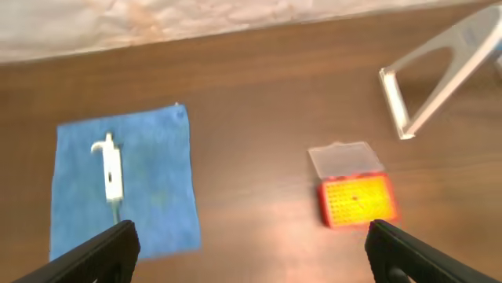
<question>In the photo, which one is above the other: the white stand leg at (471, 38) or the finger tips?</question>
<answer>the white stand leg at (471, 38)</answer>
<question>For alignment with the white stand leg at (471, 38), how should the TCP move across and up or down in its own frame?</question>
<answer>right: 293 millimetres; up: 46 millimetres</answer>
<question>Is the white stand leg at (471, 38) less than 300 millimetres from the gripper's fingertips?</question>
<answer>no</answer>
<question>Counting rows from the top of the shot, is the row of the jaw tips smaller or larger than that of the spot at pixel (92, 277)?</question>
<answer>smaller</answer>
